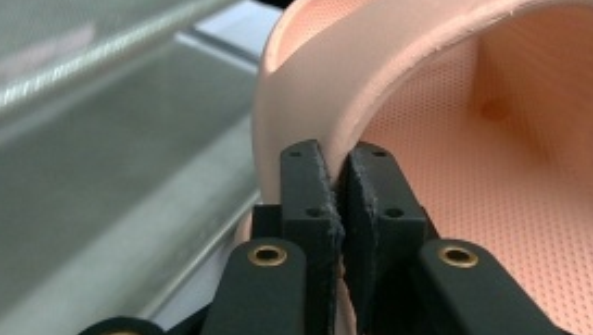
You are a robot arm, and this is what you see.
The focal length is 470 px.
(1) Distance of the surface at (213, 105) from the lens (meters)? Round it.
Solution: 0.48 meters
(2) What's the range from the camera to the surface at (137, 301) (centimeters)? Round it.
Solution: 31 centimeters
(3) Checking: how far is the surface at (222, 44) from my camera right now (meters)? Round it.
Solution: 0.56 meters
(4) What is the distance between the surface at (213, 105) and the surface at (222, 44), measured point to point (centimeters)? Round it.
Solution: 12 centimeters
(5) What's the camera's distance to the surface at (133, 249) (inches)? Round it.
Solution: 13 inches
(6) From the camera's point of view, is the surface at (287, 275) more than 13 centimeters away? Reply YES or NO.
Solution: NO
